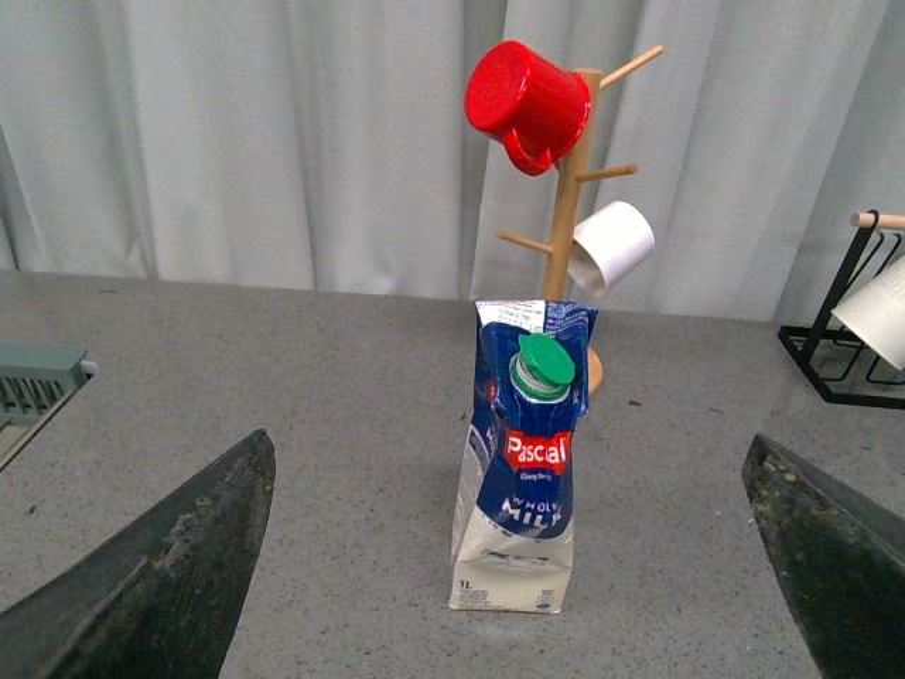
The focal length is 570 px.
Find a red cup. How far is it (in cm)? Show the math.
Pixel: (529, 105)
Endpoints: (483, 59), (573, 146)
Size in pixels = sqrt((573 - 483)**2 + (146 - 59)**2) = 125 px
Real size ~ 9.3 cm
Distance = focal length * real size / size in pixels = 570 * 9.3 / 125 = 42.4 cm
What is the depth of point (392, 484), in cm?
45.5
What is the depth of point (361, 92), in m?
0.594
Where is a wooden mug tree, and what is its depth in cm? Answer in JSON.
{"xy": [573, 176], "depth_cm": 47.5}
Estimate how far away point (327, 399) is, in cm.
53.9
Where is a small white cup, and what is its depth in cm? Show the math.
Pixel: (614, 239)
Endpoints: (571, 276), (641, 215)
Size in pixels = sqrt((641 - 571)**2 + (276 - 215)**2) = 93 px
Real size ~ 8.9 cm
Distance = focal length * real size / size in pixels = 570 * 8.9 / 93 = 54.5 cm
